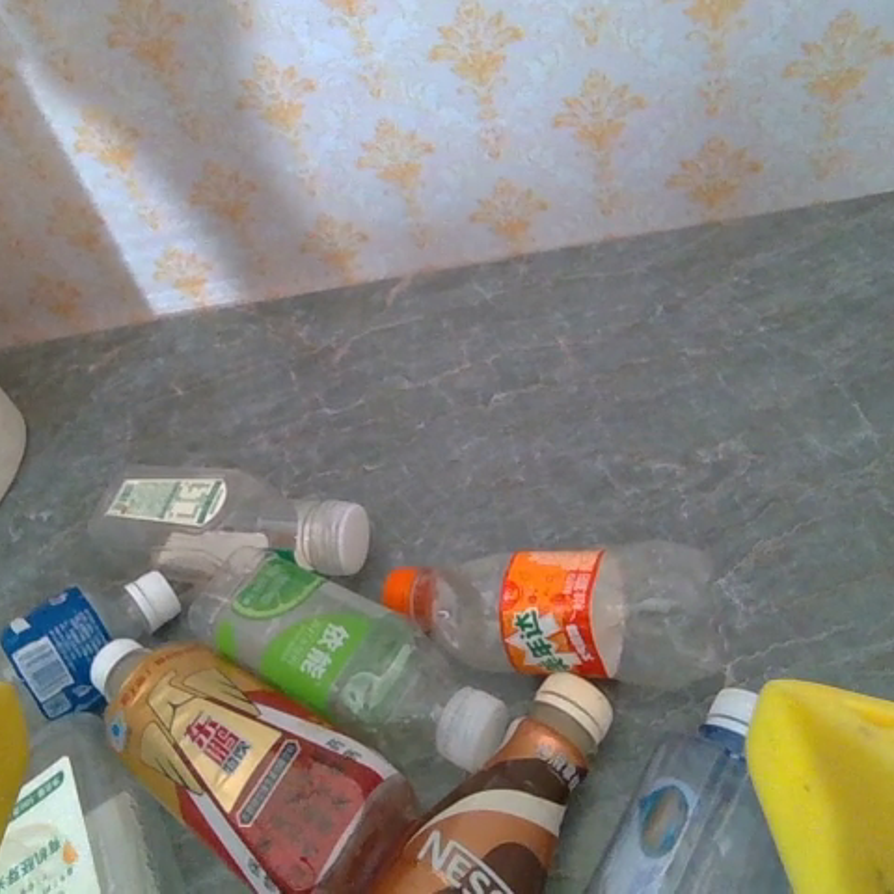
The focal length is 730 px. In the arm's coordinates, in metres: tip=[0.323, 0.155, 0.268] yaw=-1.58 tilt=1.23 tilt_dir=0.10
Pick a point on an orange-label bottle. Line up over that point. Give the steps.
Orange-label bottle: pixel (554, 615)
Spot straight below the gripper: below the picture
Error right in the picture ≈ 0.011 m
Error up in the picture ≈ 0.120 m
Picture right, in the arm's axes = (cos(yaw), sin(yaw)) = (cos(-1.58), sin(-1.58)) = (-0.009, -1.000)
Picture up, in the arm's axes = (-sin(yaw), cos(yaw)) = (1.000, -0.009)
Move = error right · picture right + error up · picture up = 0.011 · (-0.009, -1.000) + 0.120 · (1.000, -0.009) = (0.120, -0.012) m
Target = tip + move = (0.323, 0.155) + (0.120, -0.012) = (0.443, 0.143) m
Length of the move = √(0.120² + (-0.012)²) = 0.121 m
Already lined up (within 0.02 m)? 0.121 ≥ 0.02, so no
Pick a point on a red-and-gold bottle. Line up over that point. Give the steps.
Red-and-gold bottle: pixel (235, 755)
Spot straight below the gripper: below the picture
Error right in the picture ≈ -0.124 m
Error up in the picture ≈ 0.074 m
Picture right, in the arm's axes = (cos(yaw), sin(yaw)) = (cos(-1.58), sin(-1.58)) = (-0.009, -1.000)
Picture up, in the arm's axes = (-sin(yaw), cos(yaw)) = (1.000, -0.009)
Move = error right · picture right + error up · picture up = -0.124 · (-0.009, -1.000) + 0.074 · (1.000, -0.009) = (0.075, 0.123) m
Target = tip + move = (0.323, 0.155) + (0.075, 0.123) = (0.398, 0.278) m
Length of the move = √(0.075² + 0.123²) = 0.144 m
Already lined up (within 0.02 m)? 0.144 ≥ 0.02, so no
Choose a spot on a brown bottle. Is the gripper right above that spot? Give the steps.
Brown bottle: pixel (472, 848)
Spot straight below the gripper: below the picture
Error right in the picture ≈ -0.031 m
Error up in the picture ≈ 0.035 m
Picture right, in the arm's axes = (cos(yaw), sin(yaw)) = (cos(-1.58), sin(-1.58)) = (-0.009, -1.000)
Picture up, in the arm's axes = (-sin(yaw), cos(yaw)) = (1.000, -0.009)
Move = error right · picture right + error up · picture up = -0.031 · (-0.009, -1.000) + 0.035 · (1.000, -0.009) = (0.035, 0.031) m
Target = tip + move = (0.323, 0.155) + (0.035, 0.031) = (0.358, 0.186) m
Length of the move = √(0.035² + 0.031²) = 0.047 m
Lined up (within 0.02 m)? 0.047 ≥ 0.02, so no
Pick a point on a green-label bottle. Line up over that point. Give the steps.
Green-label bottle: pixel (315, 654)
Spot straight below the gripper: below the picture
Error right in the picture ≈ -0.095 m
Error up in the picture ≈ 0.118 m
Picture right, in the arm's axes = (cos(yaw), sin(yaw)) = (cos(-1.58), sin(-1.58)) = (-0.009, -1.000)
Picture up, in the arm's axes = (-sin(yaw), cos(yaw)) = (1.000, -0.009)
Move = error right · picture right + error up · picture up = -0.095 · (-0.009, -1.000) + 0.118 · (1.000, -0.009) = (0.119, 0.094) m
Target = tip + move = (0.323, 0.155) + (0.119, 0.094) = (0.442, 0.249) m
Length of the move = √(0.119² + 0.094²) = 0.152 m
Already lined up (within 0.02 m)? 0.152 ≥ 0.02, so no
